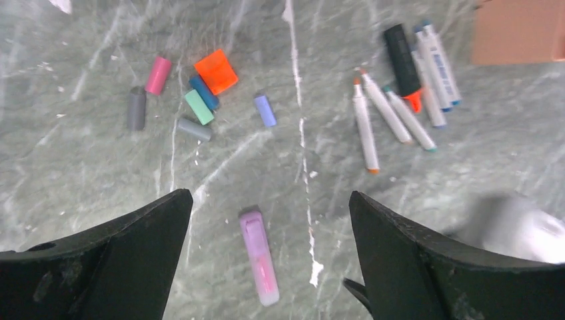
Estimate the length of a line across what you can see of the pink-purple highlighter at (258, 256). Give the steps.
Real span ≈ 2.3 cm
Edges: (249, 259), (270, 254)
Apparent span = sqrt((270 - 249)^2 + (259 - 254)^2) = 22 px
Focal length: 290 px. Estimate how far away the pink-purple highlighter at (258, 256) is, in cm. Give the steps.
Depth = focal length * real span / apparent span = 290 * 2.3 / 22 = 30.3 cm
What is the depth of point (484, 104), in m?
0.38
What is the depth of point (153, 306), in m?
0.11
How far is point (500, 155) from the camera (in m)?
0.42
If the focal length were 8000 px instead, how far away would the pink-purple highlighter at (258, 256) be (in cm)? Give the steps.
Depth = focal length * real span / apparent span = 8000 * 2.3 / 22 = 836.4 cm
